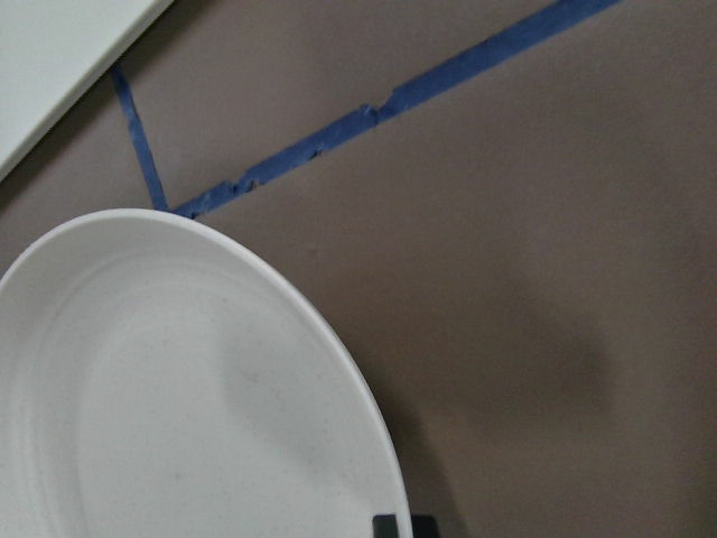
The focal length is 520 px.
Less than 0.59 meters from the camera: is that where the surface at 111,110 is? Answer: Yep.
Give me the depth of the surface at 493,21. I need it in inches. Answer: 7.5
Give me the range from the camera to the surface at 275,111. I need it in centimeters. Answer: 24.4
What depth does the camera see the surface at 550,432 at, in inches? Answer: 7.8
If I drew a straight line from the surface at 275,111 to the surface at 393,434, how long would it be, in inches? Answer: 6.3
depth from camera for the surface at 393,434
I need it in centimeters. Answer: 23.4
